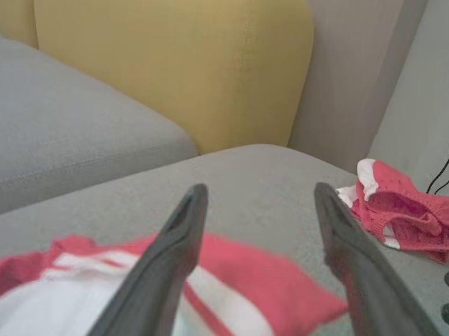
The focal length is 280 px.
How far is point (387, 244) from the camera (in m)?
0.315
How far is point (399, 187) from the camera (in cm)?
32.3
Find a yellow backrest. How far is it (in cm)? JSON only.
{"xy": [188, 33], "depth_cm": 59.3}
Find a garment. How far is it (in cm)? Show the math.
Location: (418, 221)
Endpoints: (389, 246), (417, 190)
Size in pixels = √((417 − 389)² + (246 − 190)²) = 63 px
Real size ≈ 7.0 cm
Depth = focal length × real size / size in pixels = 280 × 7.0 / 63 = 31.1 cm
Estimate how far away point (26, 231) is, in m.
0.248
